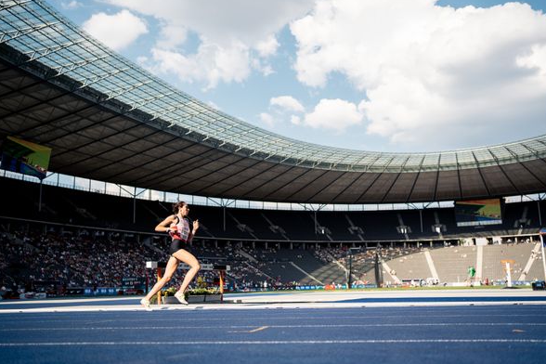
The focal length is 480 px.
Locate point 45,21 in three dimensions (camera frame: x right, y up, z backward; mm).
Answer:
(-12613, 8899, -26474)

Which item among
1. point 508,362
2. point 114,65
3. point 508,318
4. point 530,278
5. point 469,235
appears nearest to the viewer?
point 508,362

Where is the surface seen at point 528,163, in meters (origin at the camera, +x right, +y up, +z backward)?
(28.87, 2.04, -53.75)

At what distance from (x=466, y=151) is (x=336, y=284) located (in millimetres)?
23611

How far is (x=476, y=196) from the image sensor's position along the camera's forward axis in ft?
227

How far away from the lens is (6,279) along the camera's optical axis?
130 feet

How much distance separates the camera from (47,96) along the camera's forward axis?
32444mm

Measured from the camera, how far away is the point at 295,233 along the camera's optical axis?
72.1 m

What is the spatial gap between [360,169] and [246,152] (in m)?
15.7

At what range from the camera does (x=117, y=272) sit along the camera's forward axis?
163 ft

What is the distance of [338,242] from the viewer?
72.8 metres

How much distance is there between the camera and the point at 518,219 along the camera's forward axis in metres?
66.9

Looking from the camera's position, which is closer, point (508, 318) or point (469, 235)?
point (508, 318)

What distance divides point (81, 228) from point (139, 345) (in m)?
52.6

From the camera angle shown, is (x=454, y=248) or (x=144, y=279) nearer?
(x=144, y=279)

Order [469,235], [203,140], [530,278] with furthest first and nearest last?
[469,235] > [530,278] > [203,140]

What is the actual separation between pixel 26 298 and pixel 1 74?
17.5 metres

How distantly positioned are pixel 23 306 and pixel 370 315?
16579 mm

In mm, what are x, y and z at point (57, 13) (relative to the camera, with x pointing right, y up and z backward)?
(-11923, 9308, -26315)

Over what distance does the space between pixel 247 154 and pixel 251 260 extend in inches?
845

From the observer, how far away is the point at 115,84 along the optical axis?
33.8 meters

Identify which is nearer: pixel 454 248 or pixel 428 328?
pixel 428 328

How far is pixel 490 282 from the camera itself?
5644 cm
